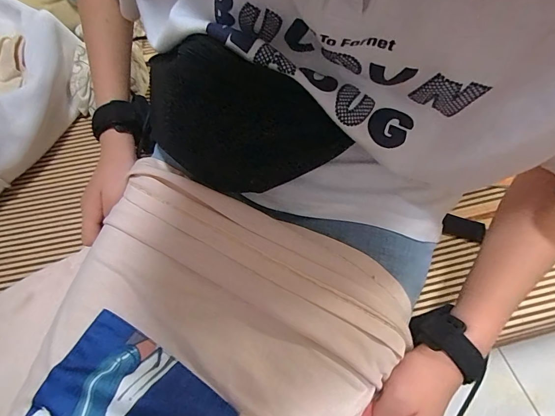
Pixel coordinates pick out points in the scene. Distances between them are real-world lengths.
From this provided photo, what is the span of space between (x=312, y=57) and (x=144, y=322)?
255mm

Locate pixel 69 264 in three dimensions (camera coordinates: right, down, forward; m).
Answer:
(-0.259, 0.070, 0.399)

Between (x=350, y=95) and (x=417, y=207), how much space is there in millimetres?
136

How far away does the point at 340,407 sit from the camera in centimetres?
27.8

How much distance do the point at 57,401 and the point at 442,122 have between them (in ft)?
1.18

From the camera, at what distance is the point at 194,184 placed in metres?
0.32

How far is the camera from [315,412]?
0.27 metres

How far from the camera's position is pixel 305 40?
0.26 m

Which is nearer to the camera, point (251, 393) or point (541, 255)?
point (251, 393)

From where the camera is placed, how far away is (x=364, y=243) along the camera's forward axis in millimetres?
323

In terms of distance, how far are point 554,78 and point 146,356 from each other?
1.076 ft

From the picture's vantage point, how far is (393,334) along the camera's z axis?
11.71 inches

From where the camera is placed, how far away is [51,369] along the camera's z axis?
25.4cm

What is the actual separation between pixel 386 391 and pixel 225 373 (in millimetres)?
136

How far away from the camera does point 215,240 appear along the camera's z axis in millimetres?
299

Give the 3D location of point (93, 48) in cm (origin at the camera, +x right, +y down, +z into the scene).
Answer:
(-20.7, -17.8, 36.5)

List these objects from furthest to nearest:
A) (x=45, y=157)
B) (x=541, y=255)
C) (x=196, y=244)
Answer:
(x=45, y=157) > (x=541, y=255) > (x=196, y=244)

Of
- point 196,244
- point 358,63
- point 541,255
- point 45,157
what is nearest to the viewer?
point 358,63

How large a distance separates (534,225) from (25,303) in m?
0.52

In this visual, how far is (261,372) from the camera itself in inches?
10.62

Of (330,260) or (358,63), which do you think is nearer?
(358,63)

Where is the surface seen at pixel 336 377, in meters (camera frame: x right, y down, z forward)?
(0.044, 0.131, 0.277)
